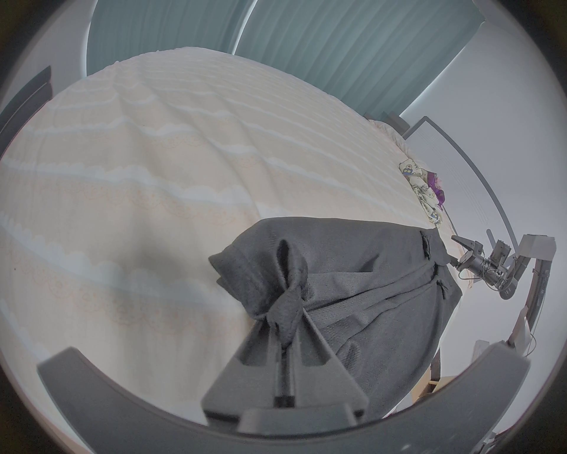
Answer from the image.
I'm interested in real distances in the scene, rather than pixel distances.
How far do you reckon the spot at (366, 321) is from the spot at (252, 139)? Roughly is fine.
24 centimeters
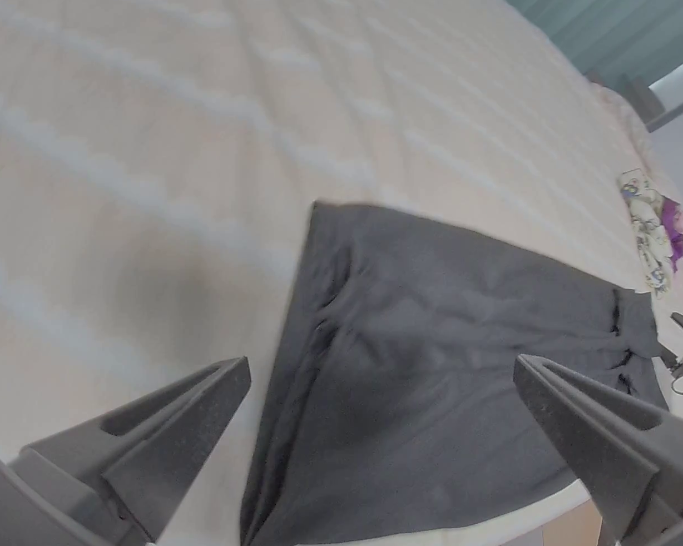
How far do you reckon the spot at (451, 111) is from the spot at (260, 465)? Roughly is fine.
34 centimeters
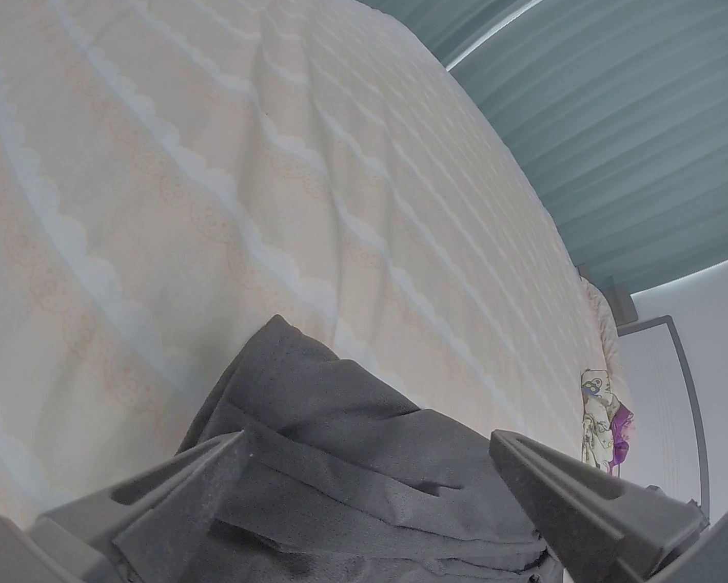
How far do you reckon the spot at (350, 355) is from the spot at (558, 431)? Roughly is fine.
44 centimeters
